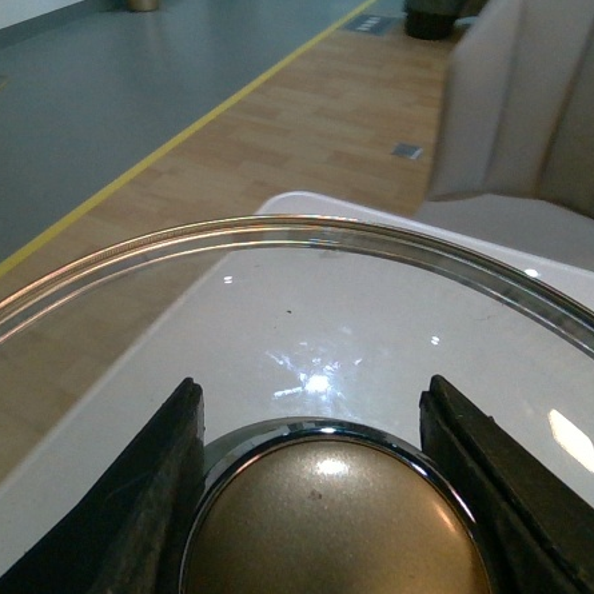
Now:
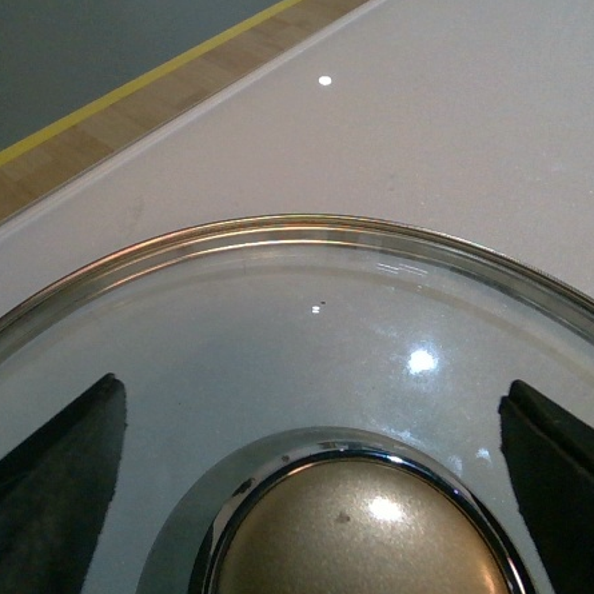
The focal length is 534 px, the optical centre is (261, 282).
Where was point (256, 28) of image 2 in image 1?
[133, 181]
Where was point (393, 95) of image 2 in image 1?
hidden
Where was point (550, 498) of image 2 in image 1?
on the gripper
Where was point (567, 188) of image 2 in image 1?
hidden
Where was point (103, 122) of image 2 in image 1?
[1, 290]
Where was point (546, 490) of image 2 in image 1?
on the gripper
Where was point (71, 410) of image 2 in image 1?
on the gripper
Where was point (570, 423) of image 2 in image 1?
on the gripper
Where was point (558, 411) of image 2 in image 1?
on the gripper
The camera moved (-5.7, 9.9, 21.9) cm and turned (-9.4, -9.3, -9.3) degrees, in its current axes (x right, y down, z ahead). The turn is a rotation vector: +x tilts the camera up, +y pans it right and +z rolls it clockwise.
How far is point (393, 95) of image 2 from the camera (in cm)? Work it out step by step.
Match in image 1: hidden, so can't triangulate
Depth by eye ≈ 26.2 cm
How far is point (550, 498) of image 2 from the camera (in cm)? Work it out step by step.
Match in image 1: it moves with the camera, so can't triangulate
Depth by eye ≈ 8.4 cm
